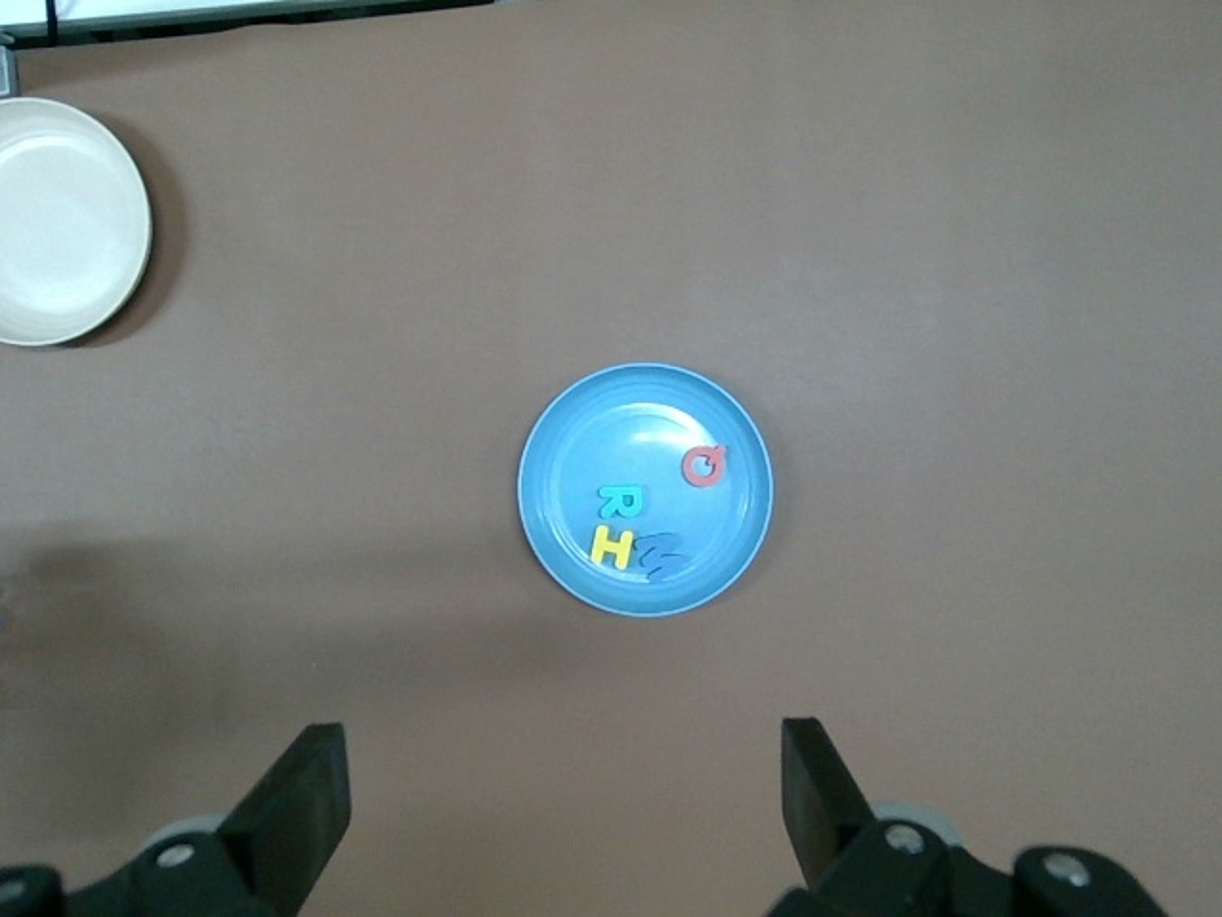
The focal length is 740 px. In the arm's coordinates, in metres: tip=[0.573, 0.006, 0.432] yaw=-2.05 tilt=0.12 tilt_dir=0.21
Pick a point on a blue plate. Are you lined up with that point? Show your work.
Blue plate: pixel (646, 469)
Where the gripper would land: (638, 523)
Gap right in the image ~ 0.008 m
Gap up in the image ~ 0.044 m
Image right, in the arm's axes = (cos(yaw), sin(yaw)) = (cos(-2.05), sin(-2.05)) = (-0.461, -0.887)
Image up, in the arm's axes = (-sin(yaw), cos(yaw)) = (0.887, -0.461)
Move = gap right * image right + gap up * image up = 0.008 * (-0.461, -0.887) + 0.044 * (0.887, -0.461) = (0.035, -0.027) m
Target = tip + move = (0.573, 0.006) + (0.035, -0.027) = (0.608, -0.021) m
Distance to move = sqrt(0.035**2 + (-0.027)**2) = 0.044 m
Lined up (within 0.02 m)? 0.044 >= 0.02, so no
